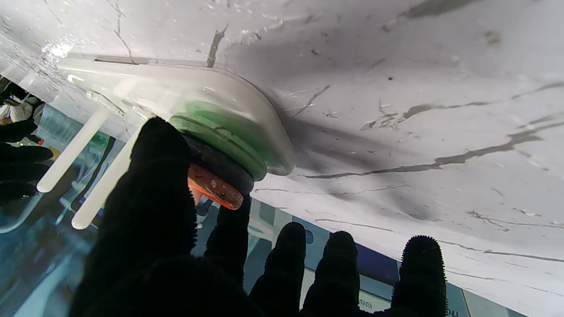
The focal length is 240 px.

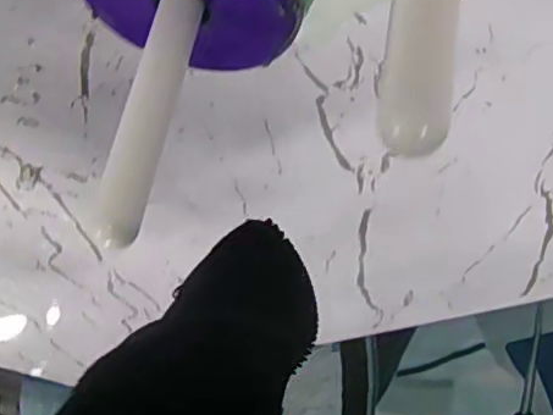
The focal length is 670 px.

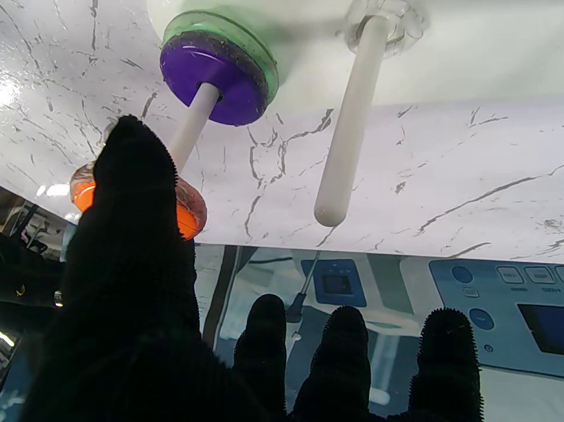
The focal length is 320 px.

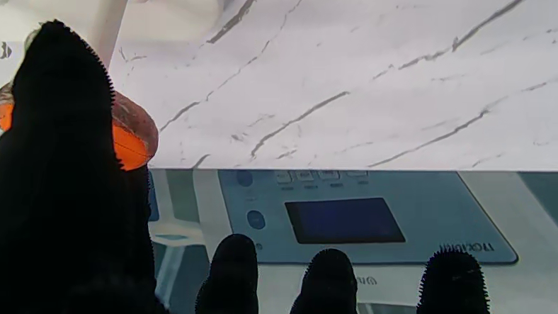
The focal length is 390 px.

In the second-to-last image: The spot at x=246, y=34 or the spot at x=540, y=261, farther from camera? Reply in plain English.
That would be the spot at x=540, y=261.
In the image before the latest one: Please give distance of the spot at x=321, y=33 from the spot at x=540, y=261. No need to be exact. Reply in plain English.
About 26 cm, straight-line.
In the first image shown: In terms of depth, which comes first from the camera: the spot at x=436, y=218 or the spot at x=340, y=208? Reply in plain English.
Pretty sure it's the spot at x=436, y=218.
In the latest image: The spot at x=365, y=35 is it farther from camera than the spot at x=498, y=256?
Nope.
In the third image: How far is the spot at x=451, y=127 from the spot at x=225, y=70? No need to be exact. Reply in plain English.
Approximately 12 cm.
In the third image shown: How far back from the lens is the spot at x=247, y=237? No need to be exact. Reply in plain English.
43 cm, roughly.
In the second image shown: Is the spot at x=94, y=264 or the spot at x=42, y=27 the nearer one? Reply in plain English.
The spot at x=42, y=27.
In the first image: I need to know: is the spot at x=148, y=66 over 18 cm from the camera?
Nope.
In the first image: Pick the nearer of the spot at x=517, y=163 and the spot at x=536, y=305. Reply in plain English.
The spot at x=517, y=163.
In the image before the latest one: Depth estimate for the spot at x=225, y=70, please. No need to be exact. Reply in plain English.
Close to 14 cm.
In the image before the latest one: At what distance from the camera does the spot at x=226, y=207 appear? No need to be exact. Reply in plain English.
That's 37 cm.
